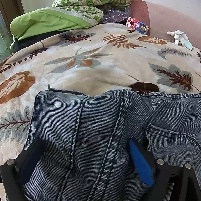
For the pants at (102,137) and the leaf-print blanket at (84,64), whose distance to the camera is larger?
the leaf-print blanket
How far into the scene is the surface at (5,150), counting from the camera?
roughly 11.2 centimetres
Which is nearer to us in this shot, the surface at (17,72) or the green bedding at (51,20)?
the surface at (17,72)
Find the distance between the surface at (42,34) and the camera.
roughly 35.6 centimetres
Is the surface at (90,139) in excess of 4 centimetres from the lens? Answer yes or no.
yes
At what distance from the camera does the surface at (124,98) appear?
roughly 11.5 centimetres
